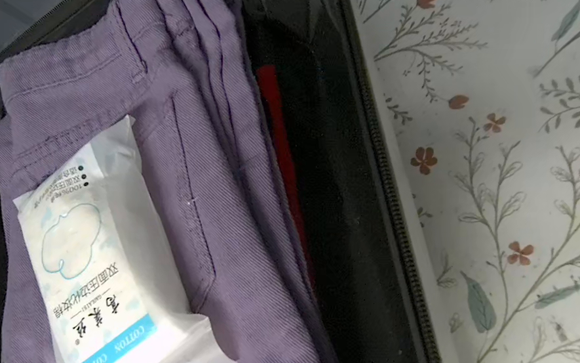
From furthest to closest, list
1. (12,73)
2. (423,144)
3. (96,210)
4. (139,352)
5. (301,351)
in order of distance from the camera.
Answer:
1. (12,73)
2. (423,144)
3. (96,210)
4. (139,352)
5. (301,351)

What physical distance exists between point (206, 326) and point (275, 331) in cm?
3.8

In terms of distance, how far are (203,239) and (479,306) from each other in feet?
0.544

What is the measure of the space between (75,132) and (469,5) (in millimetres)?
283

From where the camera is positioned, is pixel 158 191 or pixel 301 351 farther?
pixel 158 191

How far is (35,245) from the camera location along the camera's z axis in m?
0.273

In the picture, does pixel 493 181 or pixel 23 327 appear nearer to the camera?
pixel 493 181

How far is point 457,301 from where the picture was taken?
259 millimetres

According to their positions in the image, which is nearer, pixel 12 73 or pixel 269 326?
pixel 269 326

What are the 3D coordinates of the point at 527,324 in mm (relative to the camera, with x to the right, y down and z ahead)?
(135, 76, 238)

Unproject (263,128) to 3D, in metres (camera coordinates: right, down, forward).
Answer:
(-0.015, -0.026, 0.256)

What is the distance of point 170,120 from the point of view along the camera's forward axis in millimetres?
277

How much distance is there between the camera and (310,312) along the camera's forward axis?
0.718 ft

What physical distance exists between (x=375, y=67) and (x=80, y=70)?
212 millimetres

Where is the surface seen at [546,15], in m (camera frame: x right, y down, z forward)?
(0.155, -0.091, 0.273)

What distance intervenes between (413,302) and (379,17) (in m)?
0.223

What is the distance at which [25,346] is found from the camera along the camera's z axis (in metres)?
0.291

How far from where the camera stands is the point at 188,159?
10.32 inches

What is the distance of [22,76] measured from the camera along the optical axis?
1.117 ft

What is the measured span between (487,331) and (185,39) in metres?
0.254

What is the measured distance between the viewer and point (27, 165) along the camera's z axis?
0.333 meters

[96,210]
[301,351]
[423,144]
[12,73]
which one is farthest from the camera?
[12,73]

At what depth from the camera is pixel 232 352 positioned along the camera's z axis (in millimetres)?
227
